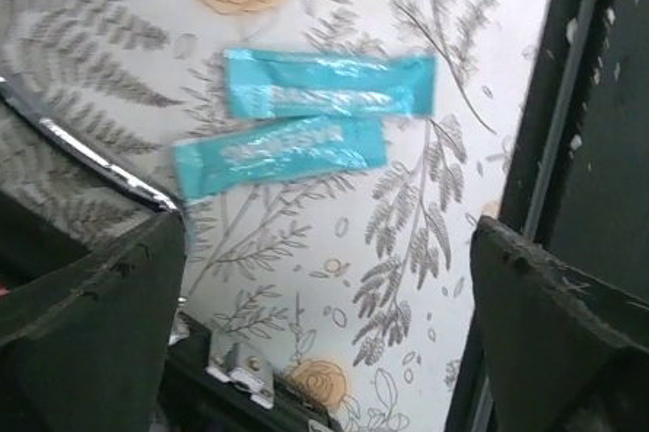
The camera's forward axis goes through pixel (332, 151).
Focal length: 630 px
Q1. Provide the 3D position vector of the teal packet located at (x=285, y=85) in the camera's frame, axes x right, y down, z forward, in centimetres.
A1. (-1.7, -2.3, 22.4)

